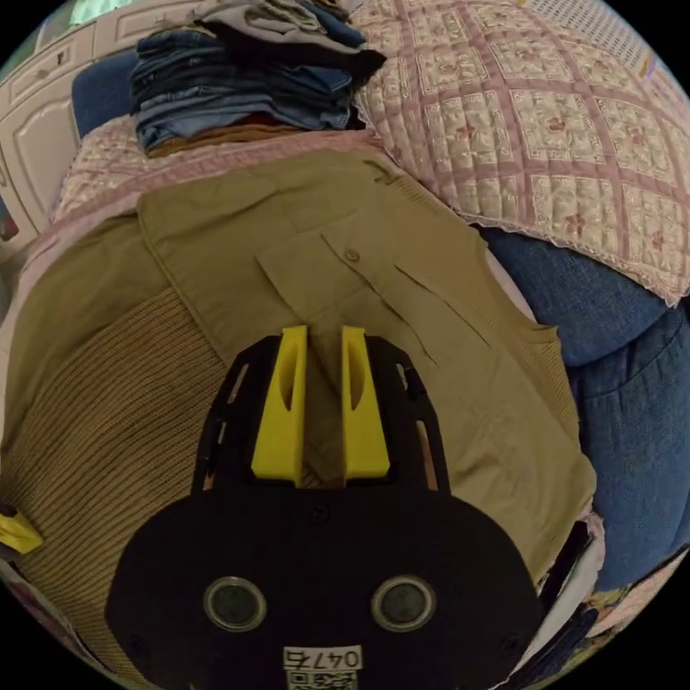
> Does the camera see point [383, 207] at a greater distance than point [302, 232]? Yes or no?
yes
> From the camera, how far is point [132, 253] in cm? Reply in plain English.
Along the camera's viewing axis, point [132, 253] is 28.3 centimetres out.
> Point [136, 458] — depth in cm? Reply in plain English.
Relative to the camera, point [136, 458] sits at a depth of 21.0 centimetres.
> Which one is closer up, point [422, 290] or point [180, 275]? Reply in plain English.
Between point [422, 290] and point [180, 275], the lens is nearest to point [180, 275].
